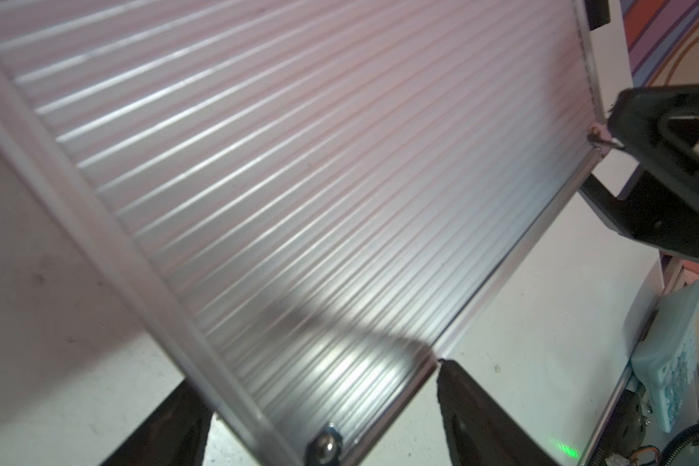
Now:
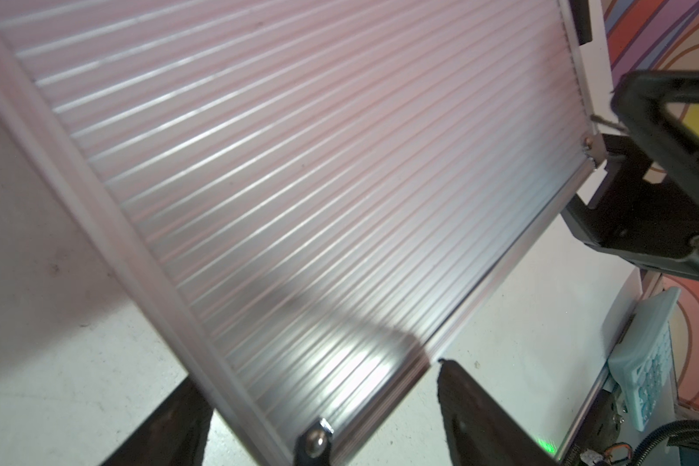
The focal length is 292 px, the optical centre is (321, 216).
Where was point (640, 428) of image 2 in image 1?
[667, 429]
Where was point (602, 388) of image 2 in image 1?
[626, 388]
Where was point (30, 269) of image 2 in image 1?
[10, 280]
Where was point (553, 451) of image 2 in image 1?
[576, 457]
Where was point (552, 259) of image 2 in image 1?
[572, 254]
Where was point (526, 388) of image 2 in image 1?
[548, 391]
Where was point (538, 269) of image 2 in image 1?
[558, 265]
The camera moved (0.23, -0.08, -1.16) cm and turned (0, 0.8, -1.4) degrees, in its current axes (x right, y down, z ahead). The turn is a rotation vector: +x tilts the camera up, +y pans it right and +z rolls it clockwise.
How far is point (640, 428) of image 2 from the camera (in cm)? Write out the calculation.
Match in image 1: (667, 429)
Lens distortion: small, but non-square pixels can throw off triangulation
Depth by eye ≈ 36.4 cm
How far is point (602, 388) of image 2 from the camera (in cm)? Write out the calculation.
Match in image 1: (626, 388)
Lens distortion: small, but non-square pixels can throw off triangulation
Depth by eye ≈ 35.5 cm
